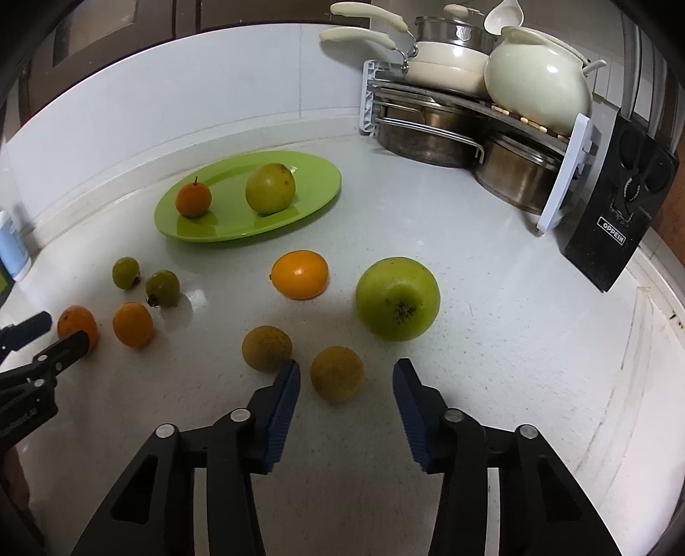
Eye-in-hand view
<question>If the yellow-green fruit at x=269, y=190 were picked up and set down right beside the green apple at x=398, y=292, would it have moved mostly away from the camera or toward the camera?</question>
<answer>Toward the camera</answer>
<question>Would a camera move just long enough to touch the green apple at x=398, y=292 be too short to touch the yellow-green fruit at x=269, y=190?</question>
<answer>Yes</answer>
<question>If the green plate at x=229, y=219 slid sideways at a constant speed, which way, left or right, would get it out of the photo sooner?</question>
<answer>Left</answer>
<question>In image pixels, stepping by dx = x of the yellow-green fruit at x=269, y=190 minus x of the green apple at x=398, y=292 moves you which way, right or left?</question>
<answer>Left</answer>
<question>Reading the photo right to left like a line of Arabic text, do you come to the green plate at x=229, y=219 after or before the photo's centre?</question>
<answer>After</answer>
